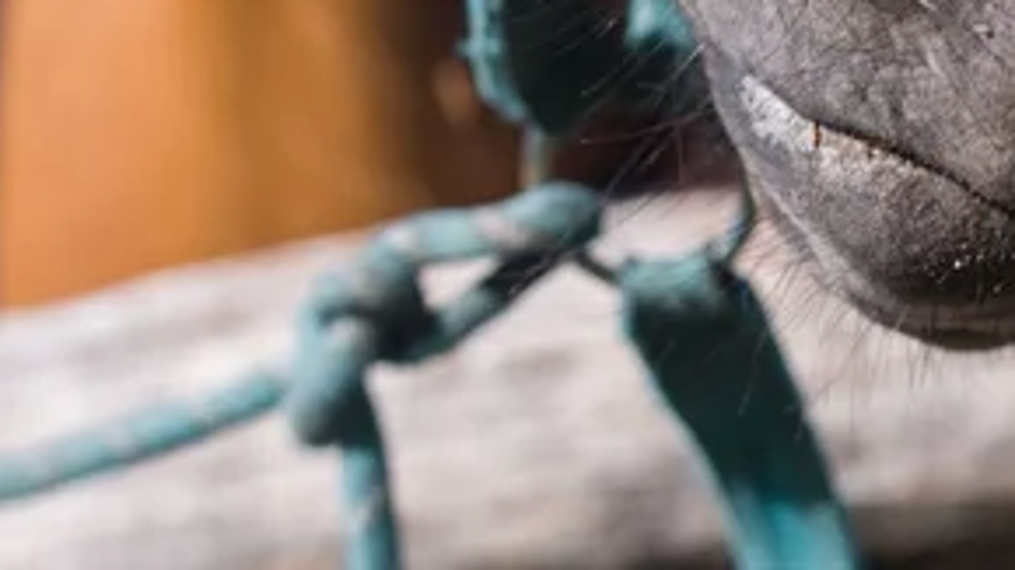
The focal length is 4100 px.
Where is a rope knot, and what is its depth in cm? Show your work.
Location: (407, 316)
Opposite edges: (285, 400), (579, 187)
Size in the image = √((579 − 285)² + (400 − 187)²) = 363 px
Real size ≈ 7.8 cm
Distance from the camera = focal length × real size ÷ size in the image = 4100 × 7.8 ÷ 363 = 88.1 cm
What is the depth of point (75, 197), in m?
1.142
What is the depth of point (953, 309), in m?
0.717
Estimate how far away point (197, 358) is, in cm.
97.6
